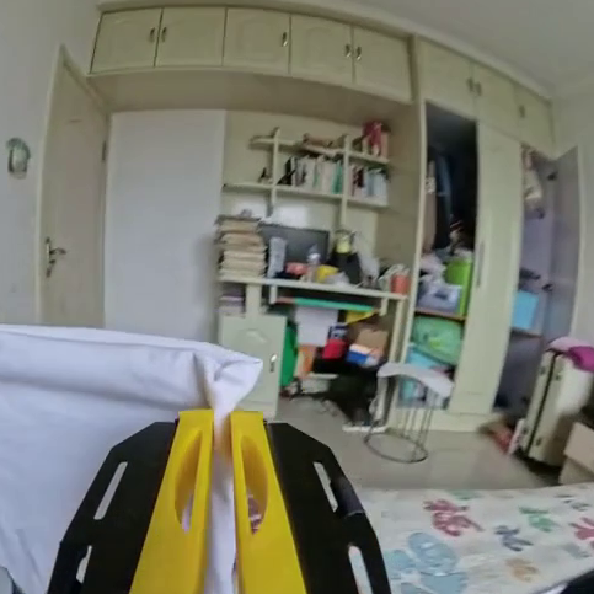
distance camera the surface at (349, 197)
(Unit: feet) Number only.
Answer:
11.4
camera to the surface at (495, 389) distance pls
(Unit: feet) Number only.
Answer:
10.5
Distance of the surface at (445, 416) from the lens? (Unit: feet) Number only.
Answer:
10.2
